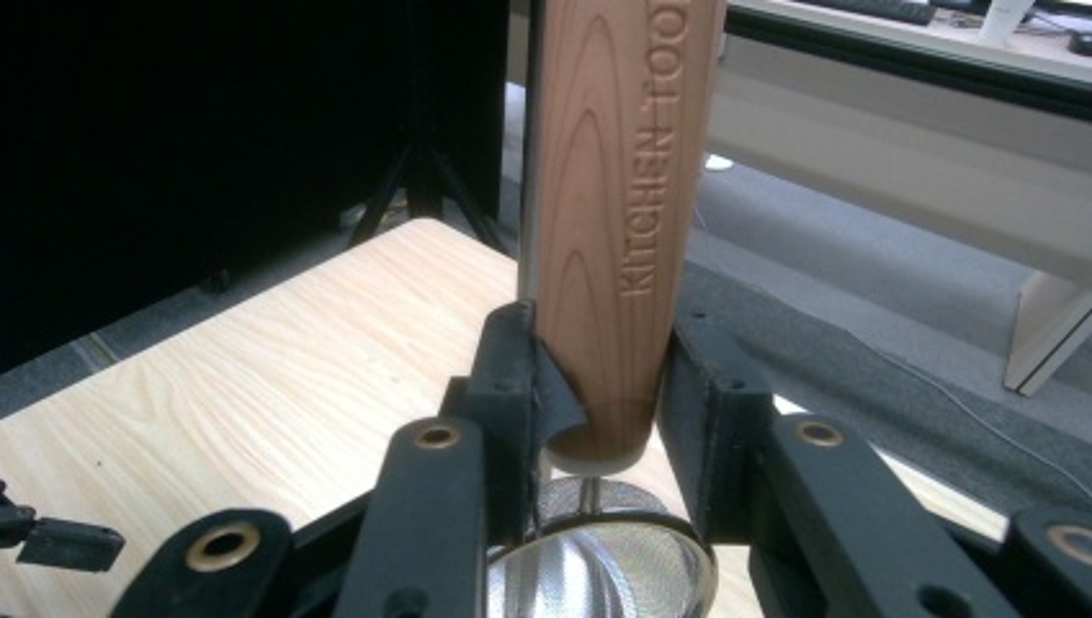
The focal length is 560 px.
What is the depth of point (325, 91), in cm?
127.1
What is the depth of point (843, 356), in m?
1.655
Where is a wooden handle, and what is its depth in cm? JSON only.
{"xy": [627, 47], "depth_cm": 7.4}
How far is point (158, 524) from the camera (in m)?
0.364
